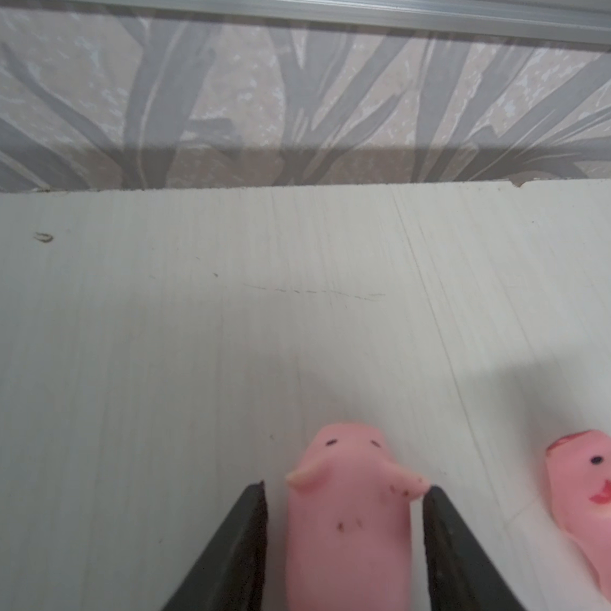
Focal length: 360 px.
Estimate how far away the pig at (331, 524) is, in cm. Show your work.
Physical size ≈ 2.8 cm
Endpoints: (287, 524), (409, 524)
Size in the image = 409 - 287 = 122 px
Distance = focal length * physical size / size in the image = 360 * 2.8 / 122 = 8.3 cm
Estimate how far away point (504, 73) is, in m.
0.31
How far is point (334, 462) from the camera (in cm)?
8.6
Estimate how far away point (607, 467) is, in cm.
9.8
